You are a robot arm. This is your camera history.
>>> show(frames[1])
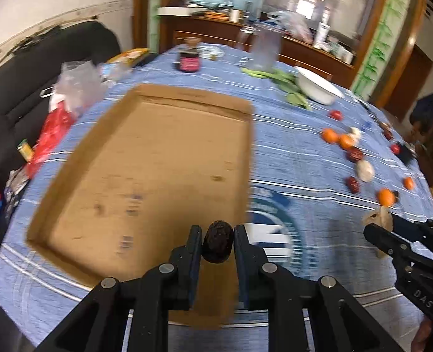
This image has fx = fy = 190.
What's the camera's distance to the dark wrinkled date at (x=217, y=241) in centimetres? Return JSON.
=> {"answer_cm": 11.0}
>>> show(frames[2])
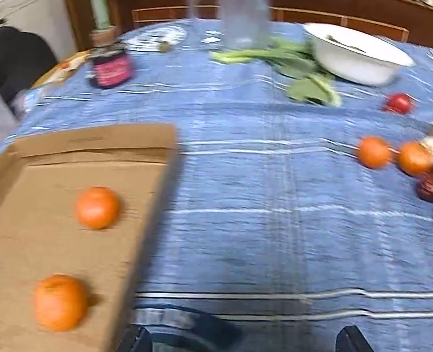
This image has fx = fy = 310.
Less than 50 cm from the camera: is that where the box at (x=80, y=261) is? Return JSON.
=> {"answer": true}
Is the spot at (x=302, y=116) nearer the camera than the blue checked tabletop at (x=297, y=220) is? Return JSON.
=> {"answer": false}
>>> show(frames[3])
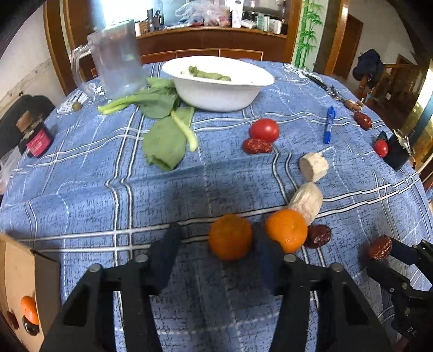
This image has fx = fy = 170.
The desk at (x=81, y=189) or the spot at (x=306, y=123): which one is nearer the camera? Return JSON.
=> {"answer": "desk at (x=81, y=189)"}
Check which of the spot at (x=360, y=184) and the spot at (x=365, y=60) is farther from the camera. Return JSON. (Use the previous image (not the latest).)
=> {"answer": "spot at (x=365, y=60)"}
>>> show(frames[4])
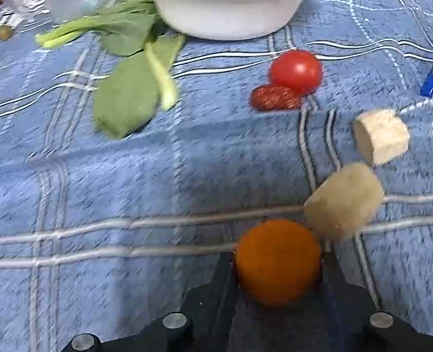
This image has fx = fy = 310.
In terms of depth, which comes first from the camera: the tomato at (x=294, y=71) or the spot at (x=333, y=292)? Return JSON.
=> {"answer": "spot at (x=333, y=292)"}
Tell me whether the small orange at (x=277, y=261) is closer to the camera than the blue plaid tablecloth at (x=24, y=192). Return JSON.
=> {"answer": true}
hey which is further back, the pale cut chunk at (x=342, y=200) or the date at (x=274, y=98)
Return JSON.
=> {"answer": "date"}
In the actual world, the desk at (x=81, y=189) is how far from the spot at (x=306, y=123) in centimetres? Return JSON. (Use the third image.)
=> {"answer_cm": 29.3}
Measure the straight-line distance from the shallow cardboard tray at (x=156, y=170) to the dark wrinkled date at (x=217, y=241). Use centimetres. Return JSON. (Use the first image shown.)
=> {"answer_cm": 14.6}
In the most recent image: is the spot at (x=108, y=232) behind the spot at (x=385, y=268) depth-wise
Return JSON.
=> {"answer": true}
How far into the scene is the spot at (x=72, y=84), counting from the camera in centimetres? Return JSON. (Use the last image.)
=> {"answer_cm": 22.0}
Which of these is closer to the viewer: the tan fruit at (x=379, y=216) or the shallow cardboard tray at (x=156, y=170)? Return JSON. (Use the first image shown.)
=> {"answer": "tan fruit"}
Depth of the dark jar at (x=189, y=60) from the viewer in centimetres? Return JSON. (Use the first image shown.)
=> {"answer_cm": 40.4}
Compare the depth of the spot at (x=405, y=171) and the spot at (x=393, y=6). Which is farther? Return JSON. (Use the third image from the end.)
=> {"answer": "spot at (x=393, y=6)"}
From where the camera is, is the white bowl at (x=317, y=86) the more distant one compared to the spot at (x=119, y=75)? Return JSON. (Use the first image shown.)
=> {"answer": false}
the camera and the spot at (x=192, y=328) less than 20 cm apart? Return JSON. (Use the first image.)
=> {"answer": true}
